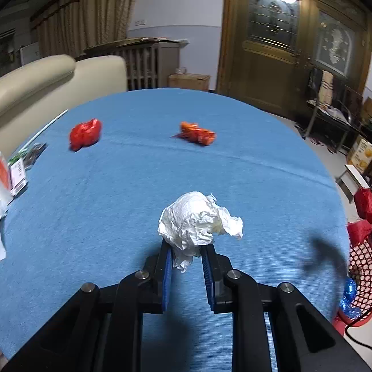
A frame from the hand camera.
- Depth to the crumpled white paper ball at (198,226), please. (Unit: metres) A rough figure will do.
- Approx. 0.09 m
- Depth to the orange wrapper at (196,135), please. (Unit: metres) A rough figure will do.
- Approx. 0.32 m
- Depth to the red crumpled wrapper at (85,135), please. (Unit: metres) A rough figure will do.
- Approx. 0.30 m
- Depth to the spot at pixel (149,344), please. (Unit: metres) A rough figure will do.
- Approx. 0.11 m
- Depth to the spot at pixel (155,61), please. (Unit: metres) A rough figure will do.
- Approx. 1.61 m
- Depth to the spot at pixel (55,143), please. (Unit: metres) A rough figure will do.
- Approx. 0.35 m
